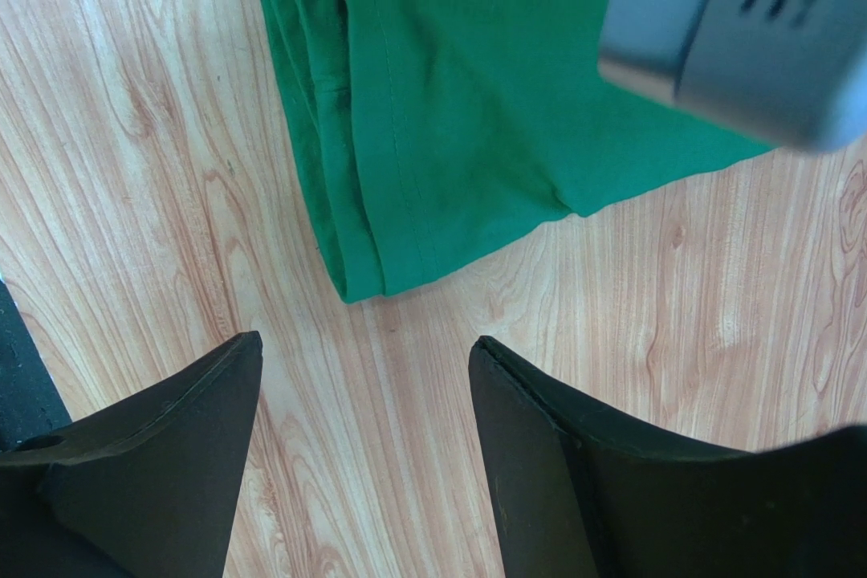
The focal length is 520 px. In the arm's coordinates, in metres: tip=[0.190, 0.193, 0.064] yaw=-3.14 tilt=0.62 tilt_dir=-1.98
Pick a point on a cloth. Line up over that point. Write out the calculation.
Cloth: at (466, 133)
Spot straight below the gripper: (327, 290)
Offset right in the picture ≈ 0.046 m
Offset up in the picture ≈ 0.057 m
Picture right, in the arm's axes = (cos(yaw), sin(yaw)) = (cos(-3.14), sin(-3.14)) = (-1.000, -0.002)
Picture up, in the arm's axes = (-sin(yaw), cos(yaw)) = (0.002, -1.000)
Move = offset right * picture right + offset up * picture up = 0.046 * (-1.000, -0.002) + 0.057 * (0.002, -1.000) = (-0.046, -0.057) m
New position = tip + move = (0.190, 0.193) + (-0.046, -0.057) = (0.144, 0.136) m
Length of the move = sqrt((-0.046)^2 + (-0.057)^2) = 0.073 m
Already lined up (within 0.02 m)? 0.073 >= 0.02, so no
